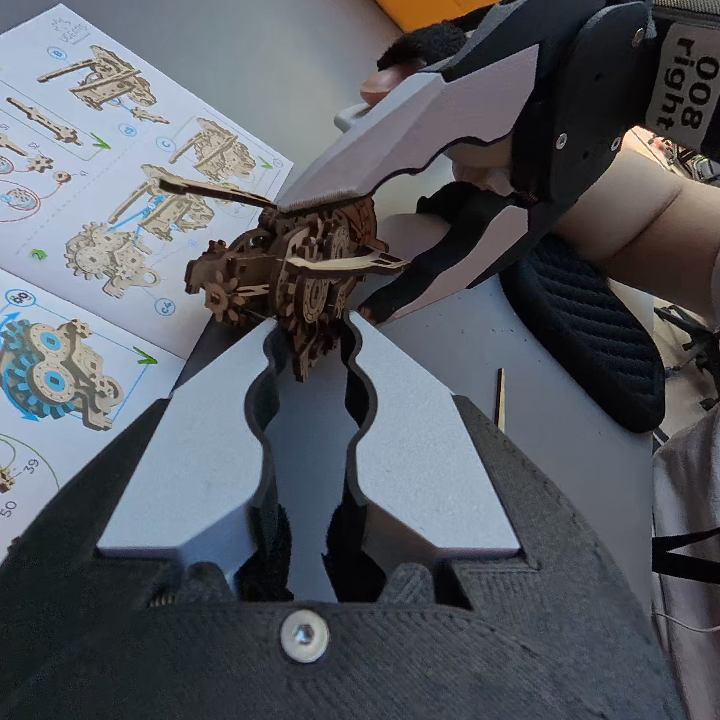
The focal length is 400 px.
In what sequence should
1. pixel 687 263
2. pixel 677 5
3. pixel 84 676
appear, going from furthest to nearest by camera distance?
1. pixel 687 263
2. pixel 677 5
3. pixel 84 676

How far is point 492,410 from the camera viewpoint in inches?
10.19

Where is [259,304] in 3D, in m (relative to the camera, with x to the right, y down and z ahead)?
(-0.035, -0.019, 0.134)

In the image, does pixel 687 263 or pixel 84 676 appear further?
pixel 687 263

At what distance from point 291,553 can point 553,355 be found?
0.843ft

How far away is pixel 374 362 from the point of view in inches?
4.21

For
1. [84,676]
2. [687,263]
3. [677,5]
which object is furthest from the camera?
[687,263]

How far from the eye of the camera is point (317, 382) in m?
0.192

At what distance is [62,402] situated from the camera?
12.4 cm

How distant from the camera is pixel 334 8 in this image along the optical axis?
372 millimetres

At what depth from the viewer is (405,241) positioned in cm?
19.7

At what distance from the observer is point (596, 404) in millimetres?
336

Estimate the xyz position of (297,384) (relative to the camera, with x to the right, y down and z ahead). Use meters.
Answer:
(-0.030, 0.011, 0.185)

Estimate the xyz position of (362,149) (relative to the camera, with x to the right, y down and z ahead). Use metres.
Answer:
(0.000, -0.067, 0.129)

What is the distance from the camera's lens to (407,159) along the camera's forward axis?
13.6 centimetres

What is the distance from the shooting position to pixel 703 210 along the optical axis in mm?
374

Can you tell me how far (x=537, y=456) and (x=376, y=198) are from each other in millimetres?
200

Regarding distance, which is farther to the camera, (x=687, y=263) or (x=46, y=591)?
(x=687, y=263)

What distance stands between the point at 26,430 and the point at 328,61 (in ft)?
1.133

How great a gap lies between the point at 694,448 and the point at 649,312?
18.6 cm

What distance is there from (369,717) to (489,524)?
3.4 centimetres

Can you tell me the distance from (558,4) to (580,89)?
0.031m

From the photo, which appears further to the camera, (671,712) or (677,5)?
(677,5)
